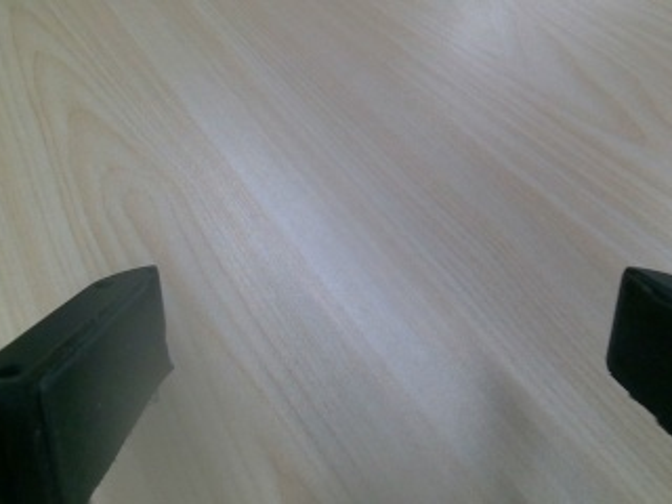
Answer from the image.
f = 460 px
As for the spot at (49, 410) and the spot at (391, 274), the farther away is the spot at (391, 274).
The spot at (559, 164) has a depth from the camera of 16.1 centimeters.
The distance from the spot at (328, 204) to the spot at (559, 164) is 8.4 centimeters.
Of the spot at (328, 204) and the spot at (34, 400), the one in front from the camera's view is the spot at (34, 400).
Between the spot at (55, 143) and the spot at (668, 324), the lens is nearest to the spot at (668, 324).
